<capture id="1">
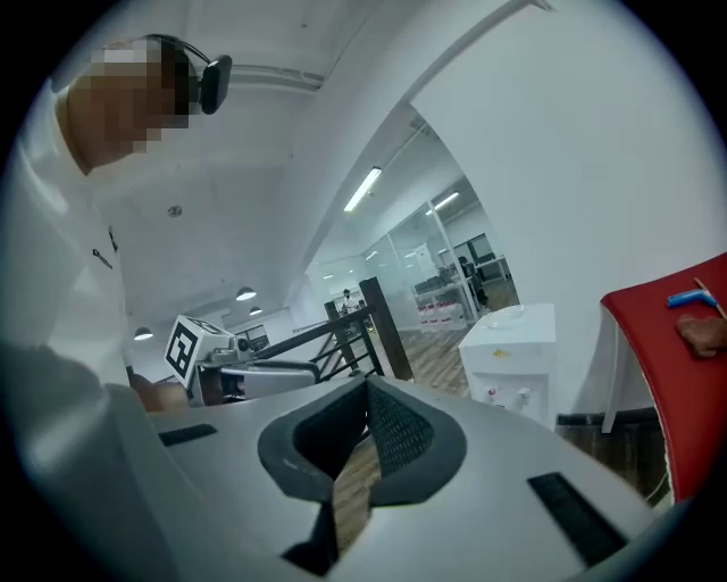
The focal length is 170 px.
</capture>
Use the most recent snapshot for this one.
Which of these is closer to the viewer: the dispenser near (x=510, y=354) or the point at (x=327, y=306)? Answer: dispenser near (x=510, y=354)
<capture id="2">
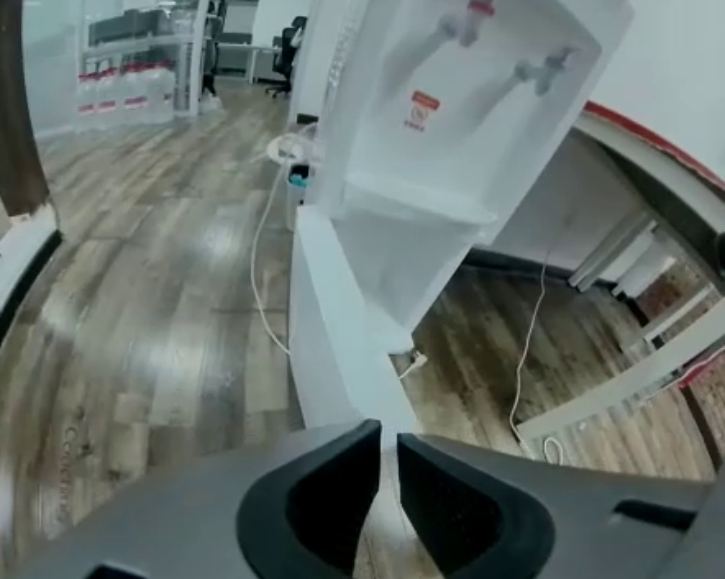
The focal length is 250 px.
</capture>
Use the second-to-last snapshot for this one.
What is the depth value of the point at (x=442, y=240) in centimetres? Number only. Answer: 286.4
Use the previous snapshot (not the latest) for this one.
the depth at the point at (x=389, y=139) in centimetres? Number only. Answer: 103.6
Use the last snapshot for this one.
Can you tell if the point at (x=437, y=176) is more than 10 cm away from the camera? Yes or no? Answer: yes
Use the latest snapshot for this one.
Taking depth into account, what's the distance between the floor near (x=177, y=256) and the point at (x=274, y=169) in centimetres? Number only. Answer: 77.5
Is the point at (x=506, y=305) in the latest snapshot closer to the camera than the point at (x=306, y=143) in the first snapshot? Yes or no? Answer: yes
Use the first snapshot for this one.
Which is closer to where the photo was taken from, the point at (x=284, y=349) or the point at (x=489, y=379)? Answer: point at (x=489, y=379)
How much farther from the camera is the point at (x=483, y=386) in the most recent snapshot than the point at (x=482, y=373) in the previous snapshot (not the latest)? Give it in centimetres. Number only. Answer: 18.1
